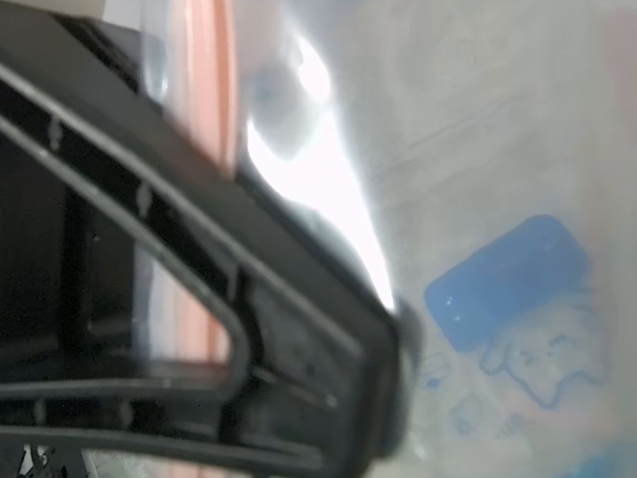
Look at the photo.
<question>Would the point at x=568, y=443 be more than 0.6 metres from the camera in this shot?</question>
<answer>No.</answer>
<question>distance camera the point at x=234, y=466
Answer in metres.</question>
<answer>0.062 metres.</answer>
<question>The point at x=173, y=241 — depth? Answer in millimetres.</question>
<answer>63 millimetres.</answer>
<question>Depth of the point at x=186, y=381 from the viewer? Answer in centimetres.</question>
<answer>6.4 centimetres.</answer>
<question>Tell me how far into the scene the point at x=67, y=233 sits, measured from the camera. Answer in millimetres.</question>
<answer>90 millimetres.</answer>
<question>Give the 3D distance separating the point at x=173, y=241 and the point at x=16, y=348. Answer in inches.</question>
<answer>1.7 inches.</answer>
